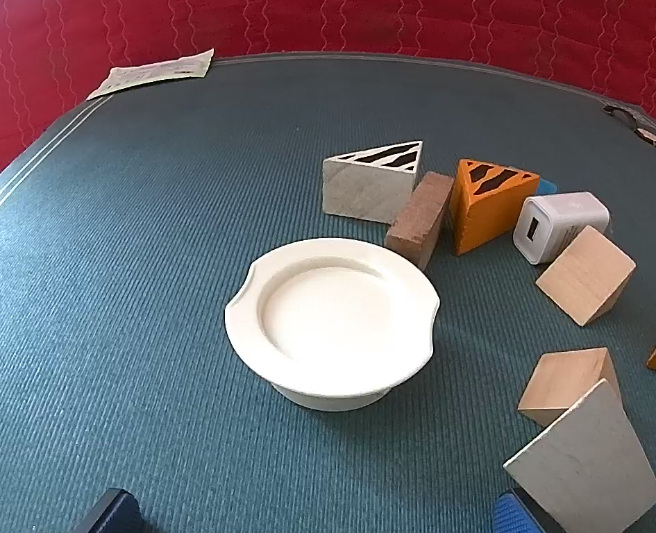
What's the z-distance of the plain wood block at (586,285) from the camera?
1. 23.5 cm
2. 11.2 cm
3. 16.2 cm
3. 16.2 cm
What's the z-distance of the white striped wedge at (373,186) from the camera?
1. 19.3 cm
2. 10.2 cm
1. 19.3 cm
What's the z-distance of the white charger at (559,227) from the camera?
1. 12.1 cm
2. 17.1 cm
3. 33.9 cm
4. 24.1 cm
2. 17.1 cm
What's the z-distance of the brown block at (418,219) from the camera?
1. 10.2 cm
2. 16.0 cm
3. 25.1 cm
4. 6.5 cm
2. 16.0 cm
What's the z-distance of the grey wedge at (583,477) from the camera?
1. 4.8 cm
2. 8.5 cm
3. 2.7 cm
2. 8.5 cm
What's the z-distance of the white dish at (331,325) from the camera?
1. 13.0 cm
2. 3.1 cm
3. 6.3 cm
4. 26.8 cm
1. 13.0 cm
